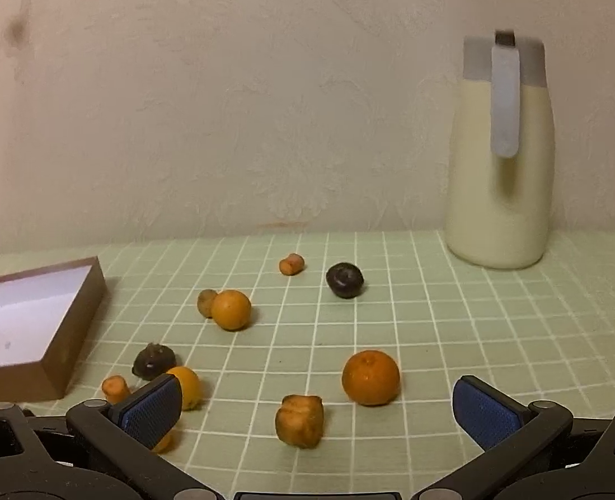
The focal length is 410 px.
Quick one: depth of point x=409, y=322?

15.3 inches

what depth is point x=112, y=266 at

21.9 inches

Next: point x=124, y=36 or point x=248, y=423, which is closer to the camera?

point x=248, y=423

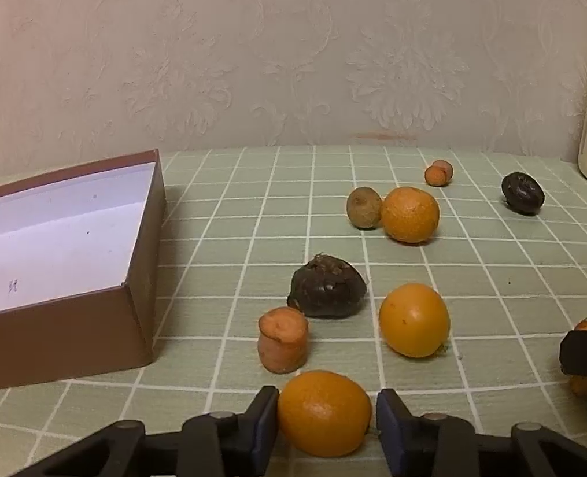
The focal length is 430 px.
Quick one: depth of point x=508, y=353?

7.4 inches

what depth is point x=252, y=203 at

13.8 inches

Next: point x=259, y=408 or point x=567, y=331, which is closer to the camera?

point x=259, y=408

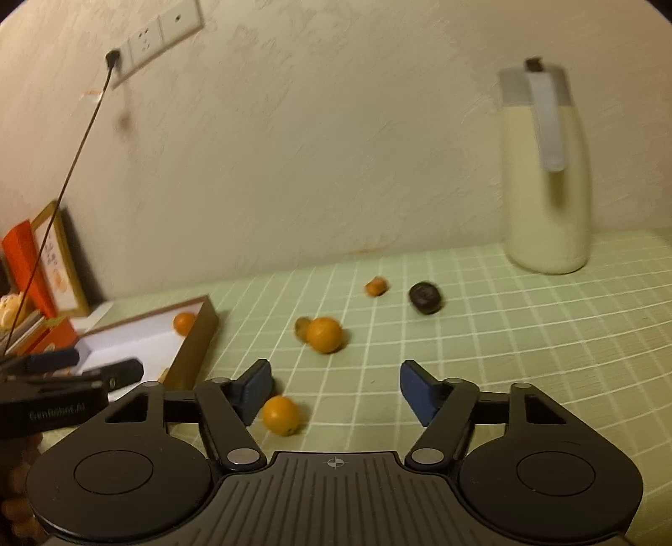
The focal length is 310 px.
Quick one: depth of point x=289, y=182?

19.7 inches

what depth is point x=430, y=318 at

13.6 inches

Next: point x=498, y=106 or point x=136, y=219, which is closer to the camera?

point x=498, y=106

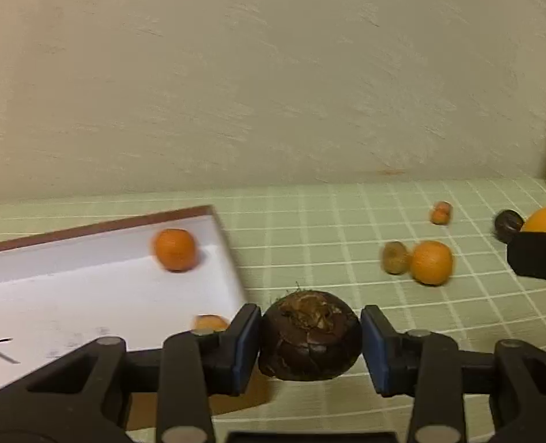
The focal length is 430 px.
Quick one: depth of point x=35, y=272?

15.4 inches

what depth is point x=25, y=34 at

18.7 inches

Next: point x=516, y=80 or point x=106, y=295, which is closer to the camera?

point x=106, y=295

